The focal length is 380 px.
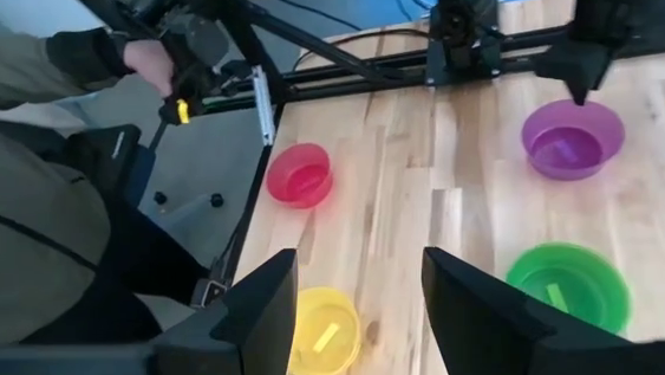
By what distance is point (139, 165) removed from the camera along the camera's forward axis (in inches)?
56.74

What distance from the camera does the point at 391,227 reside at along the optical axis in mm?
594

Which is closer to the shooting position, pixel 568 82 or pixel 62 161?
pixel 568 82

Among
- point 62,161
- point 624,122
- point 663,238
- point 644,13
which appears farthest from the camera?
point 62,161

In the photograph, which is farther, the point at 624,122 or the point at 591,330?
the point at 624,122

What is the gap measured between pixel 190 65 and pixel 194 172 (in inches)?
70.85

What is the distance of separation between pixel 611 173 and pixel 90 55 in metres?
0.741

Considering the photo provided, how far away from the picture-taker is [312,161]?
0.706 meters

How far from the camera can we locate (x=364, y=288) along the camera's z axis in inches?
21.96

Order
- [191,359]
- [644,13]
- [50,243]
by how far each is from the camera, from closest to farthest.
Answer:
[191,359] → [644,13] → [50,243]

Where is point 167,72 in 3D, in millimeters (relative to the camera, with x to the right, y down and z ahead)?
(-240, -166, 556)

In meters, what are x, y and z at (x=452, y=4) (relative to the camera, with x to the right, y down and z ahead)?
(0.179, -0.271, 0.575)

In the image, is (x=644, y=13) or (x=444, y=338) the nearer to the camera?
(x=444, y=338)

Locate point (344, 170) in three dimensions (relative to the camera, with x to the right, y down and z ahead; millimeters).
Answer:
(21, -29, 688)

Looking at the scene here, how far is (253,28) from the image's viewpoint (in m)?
0.697

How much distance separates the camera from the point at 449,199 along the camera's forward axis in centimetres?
58.6

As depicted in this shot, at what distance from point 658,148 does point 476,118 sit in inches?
9.62

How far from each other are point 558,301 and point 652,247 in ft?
0.426

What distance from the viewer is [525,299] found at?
0.072 meters

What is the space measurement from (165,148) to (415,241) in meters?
2.257

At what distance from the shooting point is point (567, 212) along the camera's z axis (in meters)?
0.515

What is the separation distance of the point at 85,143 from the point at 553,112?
1.582m

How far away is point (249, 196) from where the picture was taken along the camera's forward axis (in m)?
0.735
